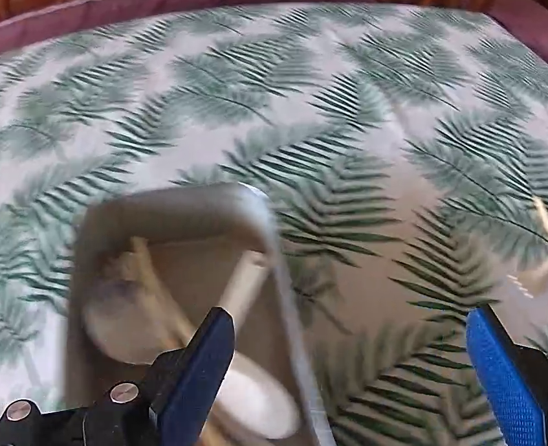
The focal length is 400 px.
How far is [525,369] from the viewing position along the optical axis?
0.247 feet

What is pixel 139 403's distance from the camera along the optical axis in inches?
3.05

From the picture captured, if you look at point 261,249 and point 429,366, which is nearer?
point 429,366

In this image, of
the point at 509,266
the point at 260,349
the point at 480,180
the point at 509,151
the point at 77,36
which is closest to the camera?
the point at 260,349

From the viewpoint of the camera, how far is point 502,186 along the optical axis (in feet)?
1.041

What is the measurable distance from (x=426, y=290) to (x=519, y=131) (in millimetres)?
255

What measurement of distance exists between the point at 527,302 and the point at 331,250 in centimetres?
15.0

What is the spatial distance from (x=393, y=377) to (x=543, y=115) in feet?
1.287

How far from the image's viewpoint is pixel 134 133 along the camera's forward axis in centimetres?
35.9

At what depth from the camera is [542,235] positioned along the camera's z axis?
28.0 centimetres

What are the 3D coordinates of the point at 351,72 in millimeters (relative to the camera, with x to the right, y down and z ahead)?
(85, -174, 430)

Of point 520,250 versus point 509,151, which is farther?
point 509,151

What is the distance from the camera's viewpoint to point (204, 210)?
0.828 feet

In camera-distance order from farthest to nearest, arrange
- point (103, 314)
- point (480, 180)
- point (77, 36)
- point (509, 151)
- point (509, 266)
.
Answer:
1. point (77, 36)
2. point (509, 151)
3. point (480, 180)
4. point (509, 266)
5. point (103, 314)

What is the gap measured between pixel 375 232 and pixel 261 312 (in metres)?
0.105

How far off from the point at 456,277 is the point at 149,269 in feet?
0.693

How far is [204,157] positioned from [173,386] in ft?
0.894

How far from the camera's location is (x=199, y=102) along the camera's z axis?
0.390 meters

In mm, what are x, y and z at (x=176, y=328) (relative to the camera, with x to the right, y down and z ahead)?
(-55, 58, 213)

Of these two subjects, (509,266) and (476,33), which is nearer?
(509,266)

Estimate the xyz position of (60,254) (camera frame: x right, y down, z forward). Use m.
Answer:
(-0.165, 0.024, 0.274)

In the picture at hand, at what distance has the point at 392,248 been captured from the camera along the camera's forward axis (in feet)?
0.909

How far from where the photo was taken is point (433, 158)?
338mm
